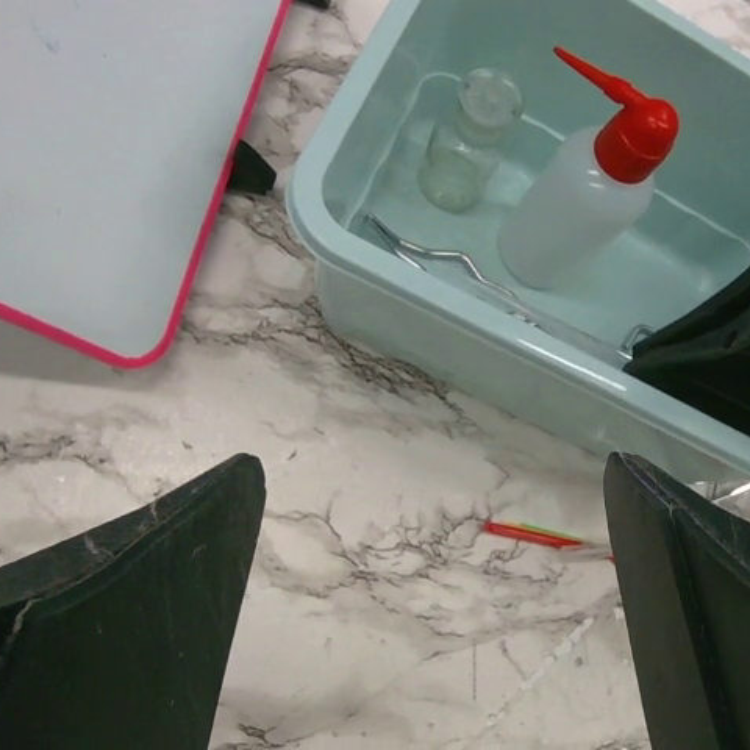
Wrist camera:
**Question:** Splitting the image with a vertical line between the lid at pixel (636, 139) and the bottle at pixel (461, 157), is the bottle at pixel (461, 157) in the left or right part?
(A) right (B) left
**Answer:** (B) left

**Question:** Which way do you tap the bottle at pixel (461, 157), left or right in this view, to close the gap between it and the lid?
(A) right (B) left
**Answer:** (A) right

